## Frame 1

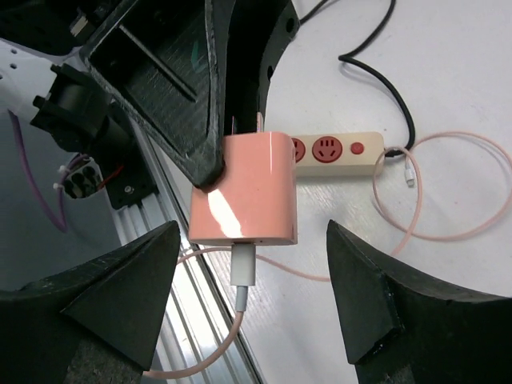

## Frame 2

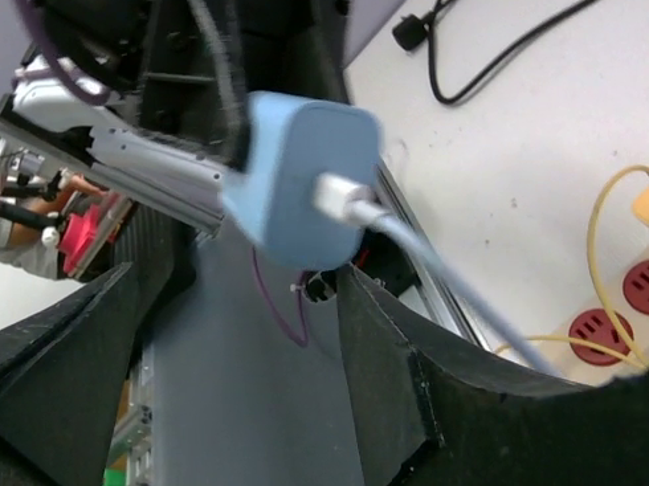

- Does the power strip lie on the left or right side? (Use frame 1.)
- Right.
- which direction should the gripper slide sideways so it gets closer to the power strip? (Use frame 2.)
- Right.
